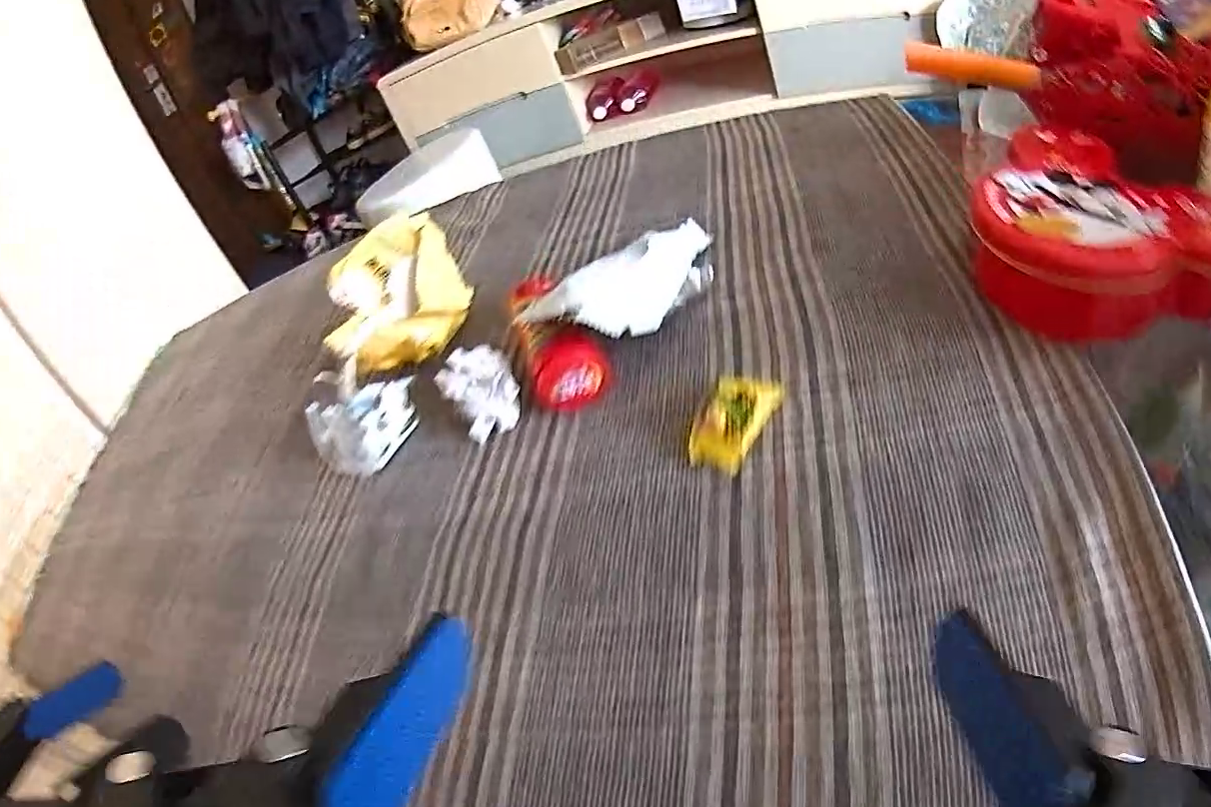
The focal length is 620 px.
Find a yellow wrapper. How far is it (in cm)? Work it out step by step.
Position in the image: (732, 420)
Edges: (704, 406), (757, 438)
Apparent span = √((757 − 704)² + (438 − 406)²) = 62 px
Real span ≈ 2.4 cm
Distance = focal length × real span / apparent span = 620 × 2.4 / 62 = 24.0 cm
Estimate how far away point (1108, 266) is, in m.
0.20
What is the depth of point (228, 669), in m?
0.24
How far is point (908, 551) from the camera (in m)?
0.20
